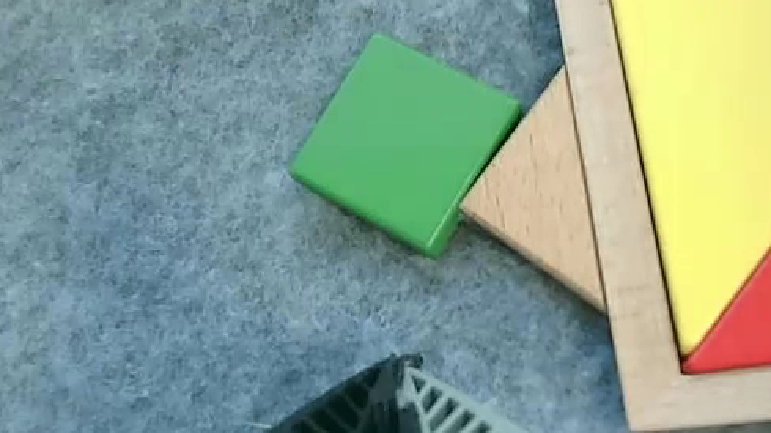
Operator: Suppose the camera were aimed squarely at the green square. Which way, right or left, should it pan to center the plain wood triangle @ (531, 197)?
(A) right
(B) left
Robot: A
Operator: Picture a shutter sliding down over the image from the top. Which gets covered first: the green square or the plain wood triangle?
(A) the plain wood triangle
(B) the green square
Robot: B
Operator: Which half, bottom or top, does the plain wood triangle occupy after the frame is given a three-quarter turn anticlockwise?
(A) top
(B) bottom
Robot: B
